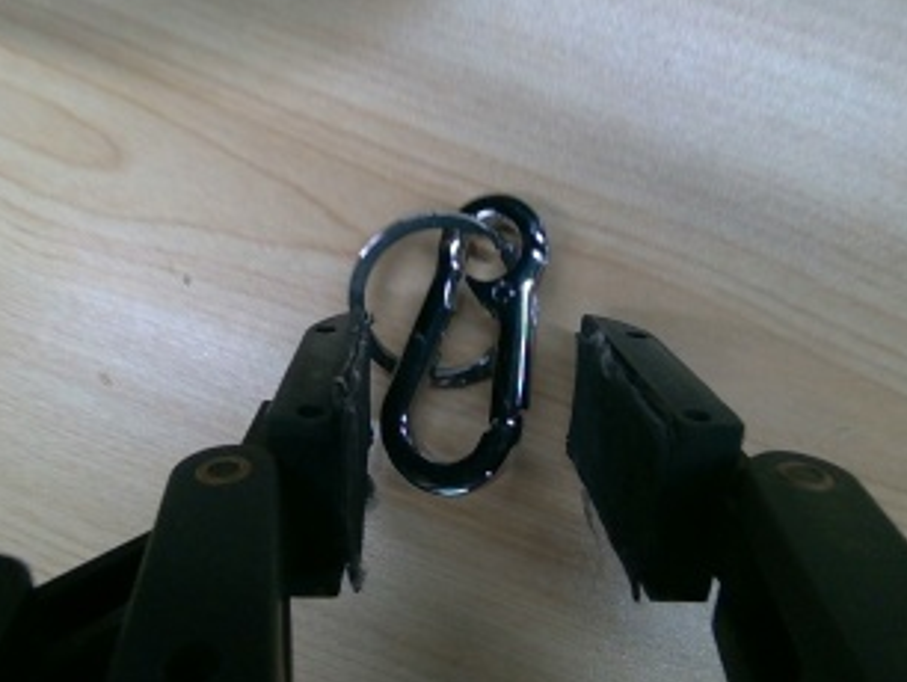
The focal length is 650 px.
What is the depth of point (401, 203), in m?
0.111
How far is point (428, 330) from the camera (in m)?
0.110
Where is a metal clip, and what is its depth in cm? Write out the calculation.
Pixel: (496, 214)
Endpoints: (449, 214), (449, 493)
Span in pixels = 493 − 214 = 279 px
Real span ≈ 4.8 cm
Depth = focal length × real span ÷ span in pixels = 650 × 4.8 ÷ 279 = 11.2 cm
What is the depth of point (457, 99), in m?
0.108
